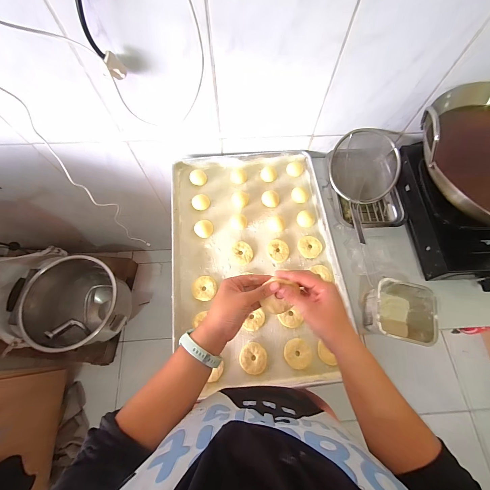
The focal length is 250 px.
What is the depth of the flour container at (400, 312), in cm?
54.4
